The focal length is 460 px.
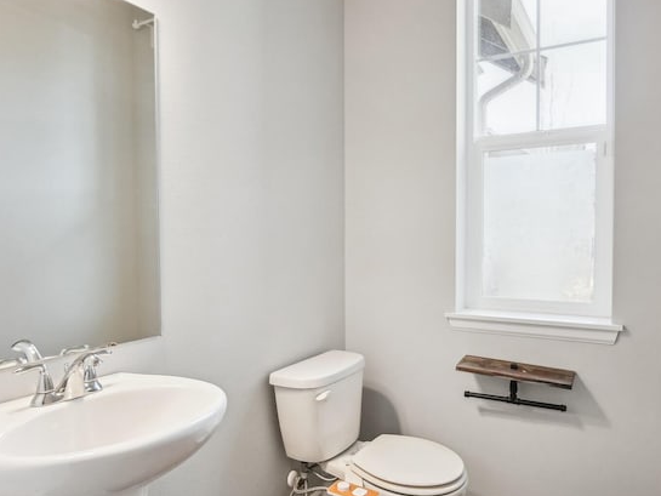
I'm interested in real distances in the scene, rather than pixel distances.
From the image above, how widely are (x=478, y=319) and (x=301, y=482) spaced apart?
1003 mm

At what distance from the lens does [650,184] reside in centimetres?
161

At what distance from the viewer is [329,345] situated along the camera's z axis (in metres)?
2.13

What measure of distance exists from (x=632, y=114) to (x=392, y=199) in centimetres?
97

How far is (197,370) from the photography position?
58.4 inches

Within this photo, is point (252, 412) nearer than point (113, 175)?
No

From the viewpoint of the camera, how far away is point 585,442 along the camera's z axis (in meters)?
1.73

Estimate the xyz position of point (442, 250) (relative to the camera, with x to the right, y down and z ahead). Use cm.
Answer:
(49, 1, 202)

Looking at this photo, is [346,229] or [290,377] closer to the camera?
[290,377]

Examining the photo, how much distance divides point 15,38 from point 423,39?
1.55 metres

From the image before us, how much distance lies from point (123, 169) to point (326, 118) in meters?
1.05

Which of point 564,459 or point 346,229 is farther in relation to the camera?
point 346,229

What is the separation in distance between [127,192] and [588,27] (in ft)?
5.96

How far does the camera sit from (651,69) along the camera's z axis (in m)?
1.60

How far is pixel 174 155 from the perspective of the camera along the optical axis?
1.43 metres

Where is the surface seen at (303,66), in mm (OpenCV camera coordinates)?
(-110, -762, 1965)

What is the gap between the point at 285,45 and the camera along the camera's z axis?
1.86 m

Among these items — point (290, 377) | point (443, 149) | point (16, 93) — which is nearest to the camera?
point (16, 93)

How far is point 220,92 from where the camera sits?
1574 millimetres

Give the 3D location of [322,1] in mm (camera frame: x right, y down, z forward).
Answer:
(-36, -1092, 2083)

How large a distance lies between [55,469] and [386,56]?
1.99 m

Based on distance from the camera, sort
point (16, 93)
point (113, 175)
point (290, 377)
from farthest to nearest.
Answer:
point (290, 377) → point (113, 175) → point (16, 93)

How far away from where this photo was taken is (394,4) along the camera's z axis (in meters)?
2.13
